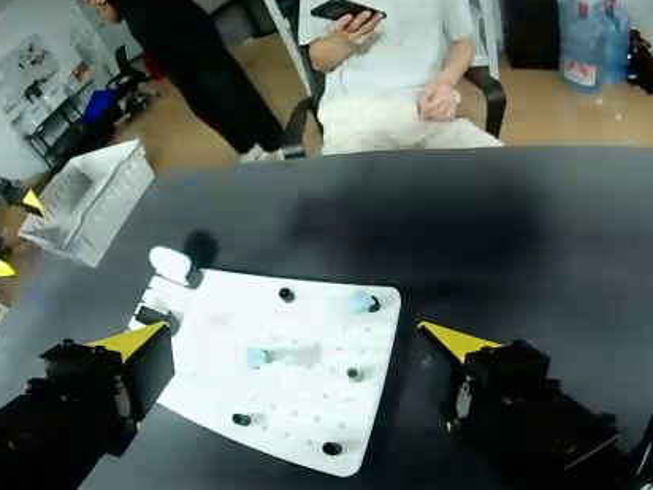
> Nearer to camera: pixel (160, 160), or pixel (354, 57)?
[a] pixel (160, 160)
[b] pixel (354, 57)
b
> Pixel (406, 390) closer than 9 cm to the lens?
[a] No
[b] Yes
a
> What distance separates pixel (514, 354) from the camera?
[a] 7.4 cm
[b] 5.3 cm
a
> What's the distance between pixel (528, 317) and pixel (546, 294)?
[a] 1.5 cm
[b] 2.7 cm
b
